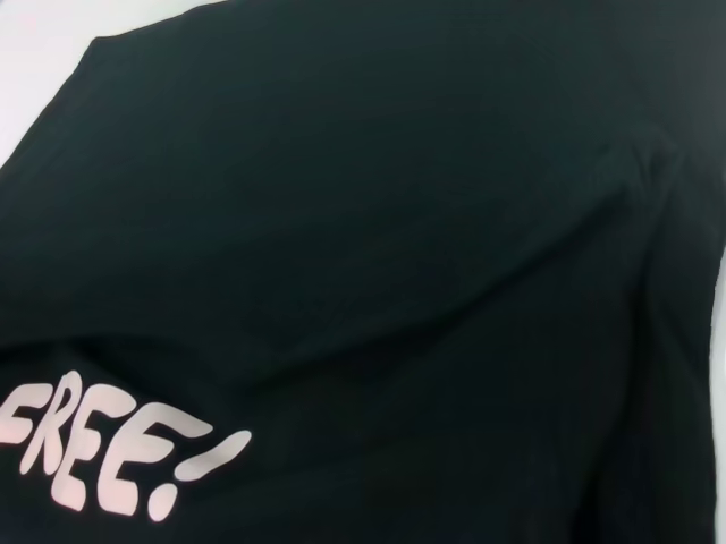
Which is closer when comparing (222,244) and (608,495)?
(608,495)

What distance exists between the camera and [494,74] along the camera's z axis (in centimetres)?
35.4

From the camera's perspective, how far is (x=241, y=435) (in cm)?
28.1

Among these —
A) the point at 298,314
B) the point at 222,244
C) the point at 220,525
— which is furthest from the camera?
the point at 222,244

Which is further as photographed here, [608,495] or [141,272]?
[141,272]

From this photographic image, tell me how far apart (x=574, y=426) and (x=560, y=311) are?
0.046 m

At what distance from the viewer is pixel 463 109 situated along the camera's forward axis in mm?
348

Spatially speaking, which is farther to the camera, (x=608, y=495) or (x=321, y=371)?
(x=321, y=371)

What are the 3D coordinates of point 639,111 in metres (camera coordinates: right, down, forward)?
(0.115, -0.070, 0.296)

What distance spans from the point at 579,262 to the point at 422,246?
0.069 metres

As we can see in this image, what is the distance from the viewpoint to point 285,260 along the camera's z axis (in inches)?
13.20

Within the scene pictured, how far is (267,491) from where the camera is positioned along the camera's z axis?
0.258 metres

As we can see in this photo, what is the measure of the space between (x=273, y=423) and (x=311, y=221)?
110 millimetres

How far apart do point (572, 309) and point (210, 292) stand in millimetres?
180

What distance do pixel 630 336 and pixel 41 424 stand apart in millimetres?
276

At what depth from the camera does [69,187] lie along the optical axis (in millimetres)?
483

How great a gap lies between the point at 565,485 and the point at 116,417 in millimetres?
206

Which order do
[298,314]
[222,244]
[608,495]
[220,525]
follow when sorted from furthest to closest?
1. [222,244]
2. [298,314]
3. [220,525]
4. [608,495]

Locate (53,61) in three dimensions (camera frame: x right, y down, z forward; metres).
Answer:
(-0.305, -0.206, 0.670)

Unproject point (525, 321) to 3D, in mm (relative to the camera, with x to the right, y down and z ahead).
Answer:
(58, 17, 256)

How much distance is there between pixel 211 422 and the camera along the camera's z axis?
0.959 ft

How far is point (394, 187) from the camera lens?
335mm

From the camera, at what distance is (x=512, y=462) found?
0.224 metres
